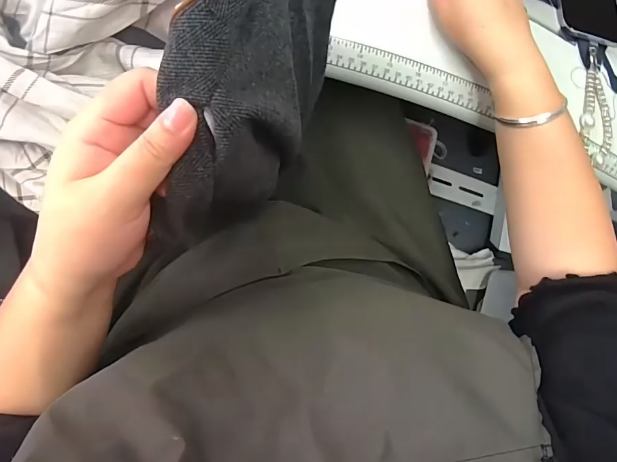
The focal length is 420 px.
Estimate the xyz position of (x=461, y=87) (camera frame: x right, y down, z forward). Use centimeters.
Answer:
(13.4, -12.2, 32.9)

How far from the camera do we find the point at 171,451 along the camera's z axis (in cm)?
15.9

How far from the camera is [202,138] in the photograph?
17.8 centimetres

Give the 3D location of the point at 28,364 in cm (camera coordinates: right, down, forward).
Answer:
(-16.3, 7.9, 19.8)

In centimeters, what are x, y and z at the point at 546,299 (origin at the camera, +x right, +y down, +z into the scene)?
(19.3, 5.0, 29.4)

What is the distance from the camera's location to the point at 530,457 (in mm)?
161

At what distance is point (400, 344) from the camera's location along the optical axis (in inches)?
8.26

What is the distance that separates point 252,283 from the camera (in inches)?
13.13

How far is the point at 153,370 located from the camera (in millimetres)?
188

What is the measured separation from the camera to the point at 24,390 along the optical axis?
203mm

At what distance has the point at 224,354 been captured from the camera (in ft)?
0.665

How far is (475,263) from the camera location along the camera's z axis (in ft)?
3.496
